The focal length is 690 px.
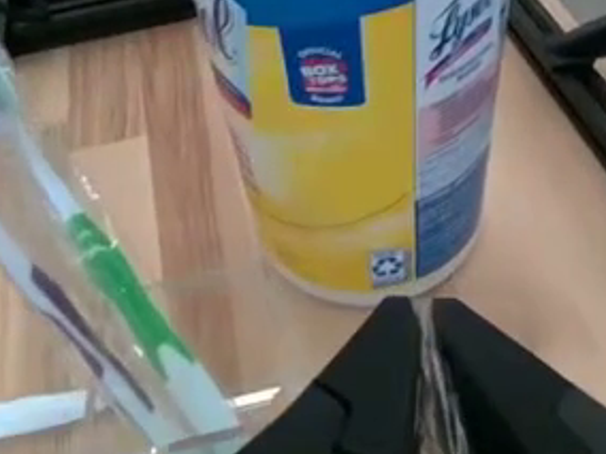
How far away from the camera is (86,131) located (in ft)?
1.34

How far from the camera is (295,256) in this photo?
0.29m

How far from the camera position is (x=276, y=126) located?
0.762 ft

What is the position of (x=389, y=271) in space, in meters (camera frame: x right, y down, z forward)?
(0.036, 0.018, 0.287)

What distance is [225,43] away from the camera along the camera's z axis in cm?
22.0

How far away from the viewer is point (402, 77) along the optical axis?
0.686 ft

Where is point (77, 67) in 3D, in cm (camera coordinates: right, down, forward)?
(-14.2, -10.2, 44.8)

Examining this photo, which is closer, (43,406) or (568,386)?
(568,386)

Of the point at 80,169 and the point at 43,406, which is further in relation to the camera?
the point at 80,169

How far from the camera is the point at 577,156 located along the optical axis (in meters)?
0.35

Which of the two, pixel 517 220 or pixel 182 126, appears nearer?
pixel 517 220

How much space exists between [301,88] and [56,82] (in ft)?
0.91

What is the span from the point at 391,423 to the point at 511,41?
0.40 m

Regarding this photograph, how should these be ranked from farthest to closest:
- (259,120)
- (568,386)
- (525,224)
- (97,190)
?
(97,190), (525,224), (259,120), (568,386)

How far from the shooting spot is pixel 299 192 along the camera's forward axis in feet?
0.84

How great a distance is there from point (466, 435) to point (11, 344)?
28.6cm

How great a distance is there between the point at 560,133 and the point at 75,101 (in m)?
0.28

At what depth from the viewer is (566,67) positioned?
373 millimetres

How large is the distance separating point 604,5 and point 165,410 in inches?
76.73

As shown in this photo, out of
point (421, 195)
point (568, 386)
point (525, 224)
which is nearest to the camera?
point (568, 386)

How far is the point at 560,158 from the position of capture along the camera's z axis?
1.160 ft

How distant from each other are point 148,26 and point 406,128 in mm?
295

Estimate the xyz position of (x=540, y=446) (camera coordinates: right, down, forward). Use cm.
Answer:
(2.1, 2.0, 6.1)
